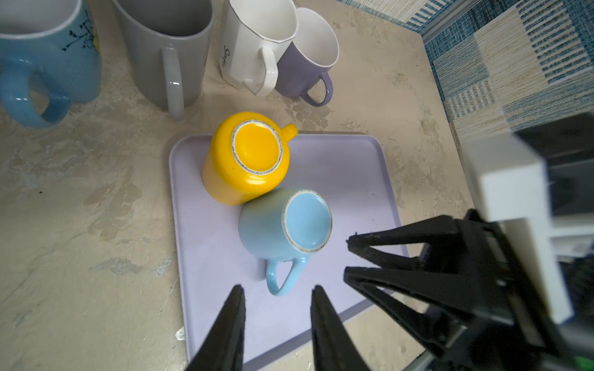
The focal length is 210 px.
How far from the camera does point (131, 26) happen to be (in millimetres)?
162

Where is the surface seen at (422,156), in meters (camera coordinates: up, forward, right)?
(0.052, 0.508, 0.337)

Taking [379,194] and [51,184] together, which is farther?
[379,194]

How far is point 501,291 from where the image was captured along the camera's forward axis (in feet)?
0.39

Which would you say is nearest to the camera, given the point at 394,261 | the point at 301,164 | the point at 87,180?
the point at 394,261

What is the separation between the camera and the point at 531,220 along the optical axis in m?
0.10

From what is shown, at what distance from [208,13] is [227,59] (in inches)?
2.53

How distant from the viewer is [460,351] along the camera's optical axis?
0.429 ft

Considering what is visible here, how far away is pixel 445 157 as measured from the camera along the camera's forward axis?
560 mm

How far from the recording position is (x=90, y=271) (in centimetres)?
20.2

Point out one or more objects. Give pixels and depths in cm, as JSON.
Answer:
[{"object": "flowered mug", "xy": [48, 61], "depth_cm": 15.4}]

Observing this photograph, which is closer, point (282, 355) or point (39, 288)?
point (39, 288)

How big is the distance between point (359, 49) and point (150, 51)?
46.0 centimetres

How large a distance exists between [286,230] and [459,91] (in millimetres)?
746

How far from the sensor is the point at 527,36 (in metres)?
0.50

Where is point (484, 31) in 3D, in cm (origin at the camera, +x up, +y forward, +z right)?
(37.8, 56.8, 54.7)

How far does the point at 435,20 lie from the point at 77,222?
37.29 inches

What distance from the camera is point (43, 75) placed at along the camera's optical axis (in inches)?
6.44
